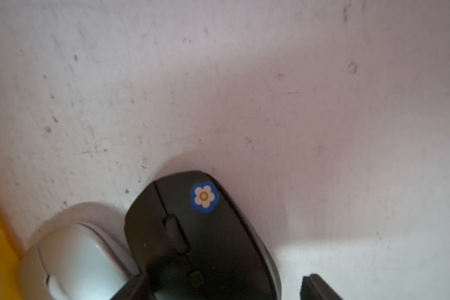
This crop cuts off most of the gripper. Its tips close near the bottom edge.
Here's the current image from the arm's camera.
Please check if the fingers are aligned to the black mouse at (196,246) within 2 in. yes
